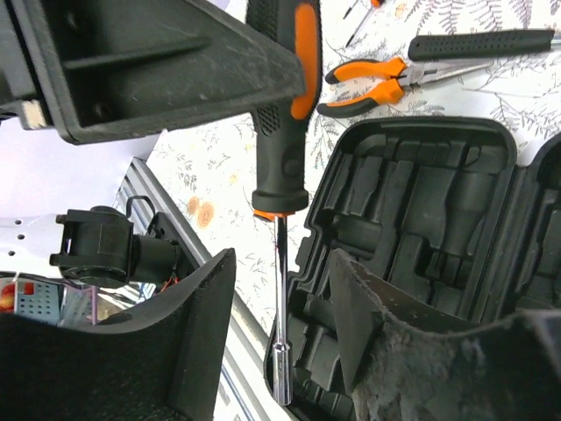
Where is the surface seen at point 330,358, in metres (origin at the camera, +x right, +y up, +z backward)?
(0.037, -0.114, -0.270)

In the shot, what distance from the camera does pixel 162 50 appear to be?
11.5 centimetres

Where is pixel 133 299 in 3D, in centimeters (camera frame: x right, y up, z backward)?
(-24.2, -13.7, -55.1)

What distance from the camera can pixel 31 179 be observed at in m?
0.61

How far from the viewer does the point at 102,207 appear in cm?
41.2

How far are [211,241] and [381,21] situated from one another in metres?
0.32

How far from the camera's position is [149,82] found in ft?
0.40

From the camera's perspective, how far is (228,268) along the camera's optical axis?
130 millimetres

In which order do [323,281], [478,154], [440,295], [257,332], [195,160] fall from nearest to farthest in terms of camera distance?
[440,295]
[478,154]
[323,281]
[257,332]
[195,160]

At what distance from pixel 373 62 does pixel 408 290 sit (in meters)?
0.21

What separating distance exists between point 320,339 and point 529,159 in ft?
0.67

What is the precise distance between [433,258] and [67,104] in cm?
23.4

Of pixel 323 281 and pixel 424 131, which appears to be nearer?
pixel 424 131

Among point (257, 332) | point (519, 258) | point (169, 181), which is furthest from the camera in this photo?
point (169, 181)

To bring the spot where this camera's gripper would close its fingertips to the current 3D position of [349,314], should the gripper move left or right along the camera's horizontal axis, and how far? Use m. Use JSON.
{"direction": "right", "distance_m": 0.021}

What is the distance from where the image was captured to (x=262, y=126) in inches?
5.14

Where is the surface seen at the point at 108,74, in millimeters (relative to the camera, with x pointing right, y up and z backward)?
(-63, 50, -121)

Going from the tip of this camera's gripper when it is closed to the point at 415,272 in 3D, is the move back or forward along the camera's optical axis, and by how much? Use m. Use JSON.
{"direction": "forward", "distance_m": 0.092}

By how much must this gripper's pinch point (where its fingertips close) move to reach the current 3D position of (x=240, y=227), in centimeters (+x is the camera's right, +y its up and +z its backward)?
(-5.2, 0.3, -27.0)

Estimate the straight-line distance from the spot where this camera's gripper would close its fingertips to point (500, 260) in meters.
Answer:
0.14

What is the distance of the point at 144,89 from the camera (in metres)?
0.12

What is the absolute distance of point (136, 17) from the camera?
0.381 ft

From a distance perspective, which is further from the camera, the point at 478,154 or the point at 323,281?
the point at 323,281

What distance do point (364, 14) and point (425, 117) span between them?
7.27 inches

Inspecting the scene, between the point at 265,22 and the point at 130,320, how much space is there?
4.12 inches

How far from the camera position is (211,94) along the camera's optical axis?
119 mm

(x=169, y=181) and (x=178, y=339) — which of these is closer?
(x=178, y=339)
